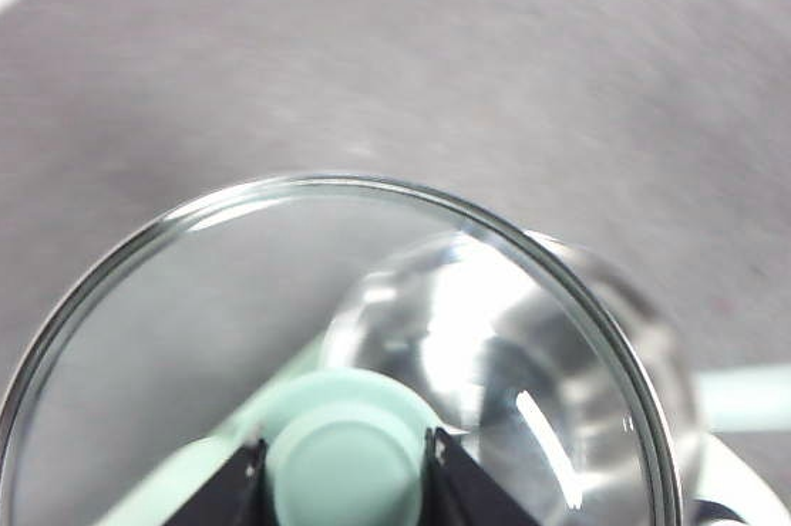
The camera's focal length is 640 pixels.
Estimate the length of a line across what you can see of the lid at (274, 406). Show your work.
True size ≈ 14.7 cm
Edge pixels: (4, 406), (657, 406)
Size in the image = 657 − 4 = 653 px
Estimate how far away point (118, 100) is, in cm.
47.8
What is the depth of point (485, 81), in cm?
48.6
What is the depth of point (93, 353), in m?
0.412
